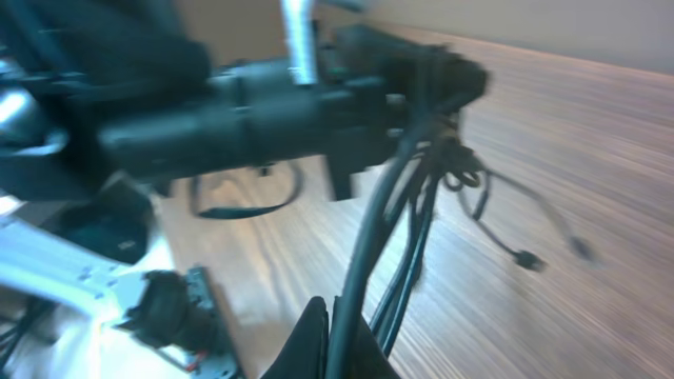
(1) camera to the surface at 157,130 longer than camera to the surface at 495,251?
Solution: No
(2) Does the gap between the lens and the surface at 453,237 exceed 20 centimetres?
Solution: Yes
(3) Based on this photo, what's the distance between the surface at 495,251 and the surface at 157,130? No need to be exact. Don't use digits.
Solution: Forty-two centimetres
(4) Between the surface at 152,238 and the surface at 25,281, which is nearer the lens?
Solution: The surface at 25,281
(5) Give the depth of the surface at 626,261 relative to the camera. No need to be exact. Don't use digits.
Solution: Thirty-seven centimetres
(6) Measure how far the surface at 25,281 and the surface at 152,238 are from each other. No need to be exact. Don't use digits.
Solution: Two hundred four centimetres
